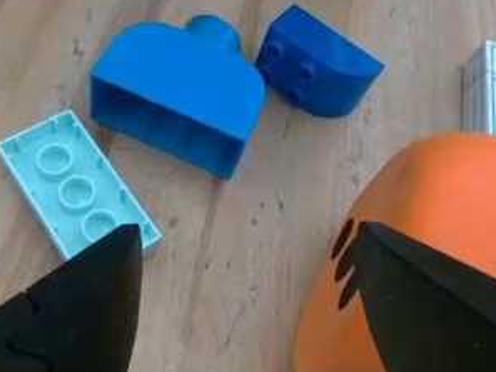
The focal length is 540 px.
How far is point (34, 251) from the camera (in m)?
0.193
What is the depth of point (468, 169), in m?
0.144
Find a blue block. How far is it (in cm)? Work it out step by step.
Location: (75, 191)
Edges: (41, 219), (113, 167)
Apparent size = sqrt((113 - 41)^2 + (219 - 167)^2) = 89 px
Physical size: about 3.2 cm
Depth = focal length * physical size / apparent size = 540 * 3.2 / 89 = 19.4 cm
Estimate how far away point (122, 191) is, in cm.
19.7
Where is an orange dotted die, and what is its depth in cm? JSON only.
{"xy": [476, 192], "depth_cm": 14.0}
